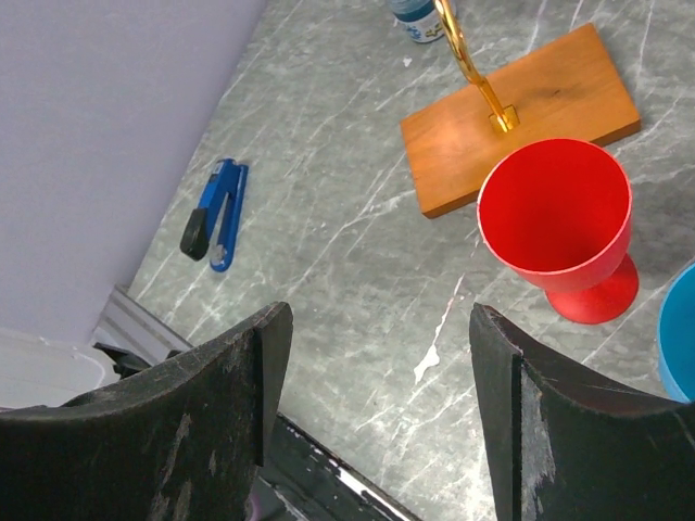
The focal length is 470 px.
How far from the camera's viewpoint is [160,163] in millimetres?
748

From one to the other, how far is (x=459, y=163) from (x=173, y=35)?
491 millimetres

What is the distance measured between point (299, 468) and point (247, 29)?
65.8cm

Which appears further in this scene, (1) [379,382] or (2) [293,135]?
(2) [293,135]

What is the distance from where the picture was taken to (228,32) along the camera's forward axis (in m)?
0.756

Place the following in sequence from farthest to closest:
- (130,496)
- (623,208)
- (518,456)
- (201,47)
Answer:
(201,47)
(623,208)
(518,456)
(130,496)

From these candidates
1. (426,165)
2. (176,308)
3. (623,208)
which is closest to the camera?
(623,208)

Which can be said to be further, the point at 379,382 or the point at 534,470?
the point at 379,382

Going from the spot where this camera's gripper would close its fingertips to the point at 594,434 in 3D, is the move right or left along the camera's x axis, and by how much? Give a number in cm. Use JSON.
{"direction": "right", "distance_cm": 2.0}

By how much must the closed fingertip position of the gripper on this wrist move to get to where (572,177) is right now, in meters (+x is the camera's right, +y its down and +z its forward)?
(0.130, -0.070, 0.130)

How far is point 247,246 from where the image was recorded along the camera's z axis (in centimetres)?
62.9

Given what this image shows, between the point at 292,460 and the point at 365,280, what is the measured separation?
0.662 feet

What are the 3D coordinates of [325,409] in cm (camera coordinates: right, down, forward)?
(-2.2, 15.5, 49.4)

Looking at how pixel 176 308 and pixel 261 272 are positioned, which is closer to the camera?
pixel 261 272

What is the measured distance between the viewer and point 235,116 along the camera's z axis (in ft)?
2.378

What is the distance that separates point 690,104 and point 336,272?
37.5 centimetres

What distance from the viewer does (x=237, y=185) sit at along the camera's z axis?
0.657 metres

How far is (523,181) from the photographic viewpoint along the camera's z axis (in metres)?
0.287

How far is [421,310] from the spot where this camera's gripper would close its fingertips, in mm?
319

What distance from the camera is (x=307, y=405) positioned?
1.665 ft

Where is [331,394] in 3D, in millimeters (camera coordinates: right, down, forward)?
(-15, 139, 494)

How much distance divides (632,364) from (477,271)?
0.153m

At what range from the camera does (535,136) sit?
420 millimetres

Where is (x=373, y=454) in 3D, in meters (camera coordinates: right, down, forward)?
(0.025, 0.185, 0.449)

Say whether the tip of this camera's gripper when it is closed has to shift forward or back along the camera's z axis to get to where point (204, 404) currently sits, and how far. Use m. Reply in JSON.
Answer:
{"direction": "back", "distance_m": 0.059}

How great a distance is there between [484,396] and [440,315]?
332mm

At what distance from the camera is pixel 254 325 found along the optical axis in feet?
0.424
